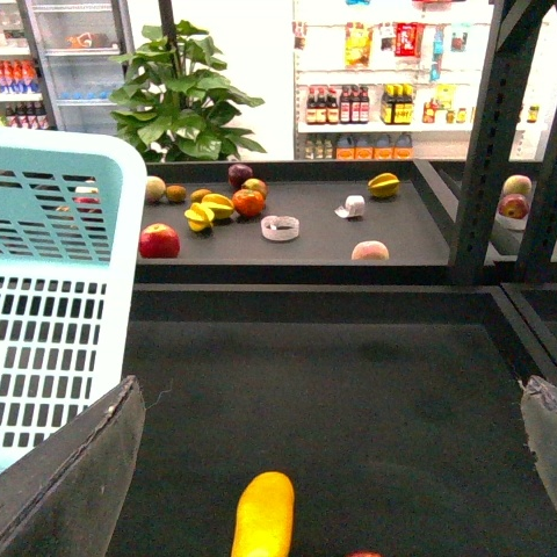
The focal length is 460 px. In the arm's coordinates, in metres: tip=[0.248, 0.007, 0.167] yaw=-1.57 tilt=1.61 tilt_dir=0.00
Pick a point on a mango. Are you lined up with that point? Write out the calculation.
Mango: at (263, 516)
Spot straight below the gripper: below the picture
Offset right in the picture: about -0.042 m
Offset up in the picture: about 0.234 m
Picture right, in the arm's axes = (cos(yaw), sin(yaw)) = (cos(-1.57), sin(-1.57)) = (0.001, -1.000)
Picture up, in the arm's axes = (-sin(yaw), cos(yaw)) = (1.000, 0.001)
Move = offset right * picture right + offset up * picture up = -0.042 * (0.001, -1.000) + 0.234 * (1.000, 0.001) = (0.234, 0.042) m
Target = tip + move = (0.248, 0.007) + (0.234, 0.042) = (0.482, 0.049) m
Distance to move = sqrt(0.234^2 + 0.042^2) = 0.238 m
Lined up (within 0.02 m)? 0.238 >= 0.02, so no
